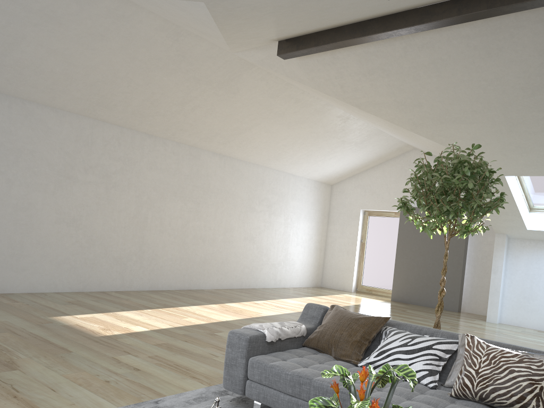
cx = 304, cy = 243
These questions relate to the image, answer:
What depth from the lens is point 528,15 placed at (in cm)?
451

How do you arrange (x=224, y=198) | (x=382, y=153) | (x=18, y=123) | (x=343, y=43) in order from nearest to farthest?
(x=343, y=43), (x=18, y=123), (x=224, y=198), (x=382, y=153)

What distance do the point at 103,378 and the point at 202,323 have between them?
8.14 ft

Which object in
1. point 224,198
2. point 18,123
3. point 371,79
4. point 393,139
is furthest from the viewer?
point 393,139

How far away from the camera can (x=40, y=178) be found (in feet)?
22.8

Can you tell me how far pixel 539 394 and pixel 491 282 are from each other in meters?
7.19

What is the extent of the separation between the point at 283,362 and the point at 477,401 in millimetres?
1147

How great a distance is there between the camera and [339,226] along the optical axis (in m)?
12.5

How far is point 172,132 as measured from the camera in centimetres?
837

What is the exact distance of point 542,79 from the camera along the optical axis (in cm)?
519

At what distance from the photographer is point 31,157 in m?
6.83

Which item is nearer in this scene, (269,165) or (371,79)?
(371,79)

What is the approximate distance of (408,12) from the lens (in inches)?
191

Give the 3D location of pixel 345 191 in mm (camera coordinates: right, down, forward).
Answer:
(1085, -1368, 12496)

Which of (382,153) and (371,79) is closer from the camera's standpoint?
(371,79)

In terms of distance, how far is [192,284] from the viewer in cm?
933

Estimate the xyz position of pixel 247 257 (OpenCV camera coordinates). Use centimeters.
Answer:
(-126, 32, 1047)

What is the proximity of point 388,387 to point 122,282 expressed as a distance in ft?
21.5

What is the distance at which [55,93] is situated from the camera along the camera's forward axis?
6701mm

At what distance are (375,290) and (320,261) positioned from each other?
1698 millimetres

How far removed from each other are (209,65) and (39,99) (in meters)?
2.49

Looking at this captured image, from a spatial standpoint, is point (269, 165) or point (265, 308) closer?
point (265, 308)

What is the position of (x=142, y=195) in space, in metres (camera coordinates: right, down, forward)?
(-2.86, -0.84, 8.29)
